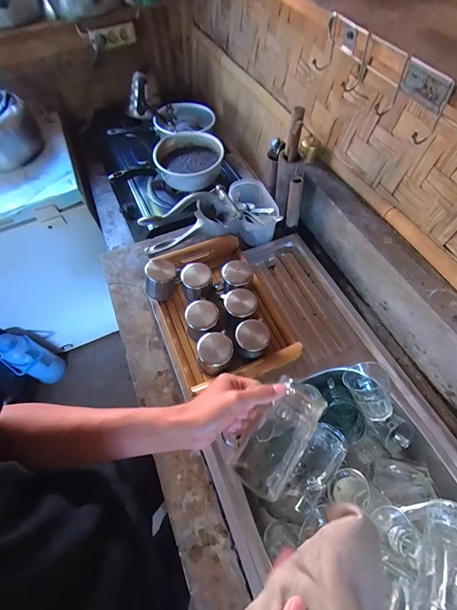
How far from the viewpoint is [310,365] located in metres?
0.601

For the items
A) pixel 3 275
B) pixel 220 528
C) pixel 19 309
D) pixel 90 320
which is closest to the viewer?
pixel 220 528

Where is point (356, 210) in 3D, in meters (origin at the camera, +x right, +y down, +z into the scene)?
(0.280, -0.205, 0.661)

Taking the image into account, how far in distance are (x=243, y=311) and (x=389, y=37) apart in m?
0.427

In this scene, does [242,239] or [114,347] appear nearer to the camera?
[242,239]

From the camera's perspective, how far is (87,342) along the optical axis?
158.7 cm

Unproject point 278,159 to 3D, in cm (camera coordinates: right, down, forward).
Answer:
(11.3, -33.1, 69.3)

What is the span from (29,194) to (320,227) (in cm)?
93.9

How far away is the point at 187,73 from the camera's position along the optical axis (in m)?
1.260

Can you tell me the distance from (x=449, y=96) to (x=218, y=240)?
48.6 centimetres

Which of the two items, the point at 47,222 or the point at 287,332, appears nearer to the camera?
the point at 287,332

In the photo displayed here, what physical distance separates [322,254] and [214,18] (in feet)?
3.014

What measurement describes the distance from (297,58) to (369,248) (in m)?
0.527

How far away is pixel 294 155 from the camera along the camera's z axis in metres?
0.647

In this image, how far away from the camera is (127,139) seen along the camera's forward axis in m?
1.113

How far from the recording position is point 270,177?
0.761m

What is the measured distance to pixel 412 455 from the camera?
554 millimetres

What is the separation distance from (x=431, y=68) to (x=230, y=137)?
0.947 meters

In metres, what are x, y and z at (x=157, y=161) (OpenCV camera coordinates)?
(-0.194, -0.391, 0.829)

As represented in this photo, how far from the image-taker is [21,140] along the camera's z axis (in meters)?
1.006

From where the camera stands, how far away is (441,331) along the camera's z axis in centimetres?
52.4

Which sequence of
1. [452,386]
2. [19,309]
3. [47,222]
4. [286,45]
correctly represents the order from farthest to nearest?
[19,309] → [47,222] → [286,45] → [452,386]

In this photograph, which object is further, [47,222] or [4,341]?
[4,341]
